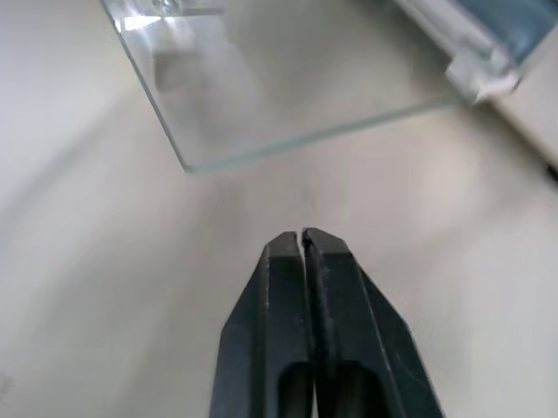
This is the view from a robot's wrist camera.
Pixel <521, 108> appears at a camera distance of 17.0 centimeters.
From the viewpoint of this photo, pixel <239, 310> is 6.7 centimeters away.
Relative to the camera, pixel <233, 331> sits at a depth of 6.3 centimeters.
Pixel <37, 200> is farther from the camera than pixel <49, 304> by 2.1 centimeters.
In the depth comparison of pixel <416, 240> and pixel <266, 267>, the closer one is pixel <266, 267>.
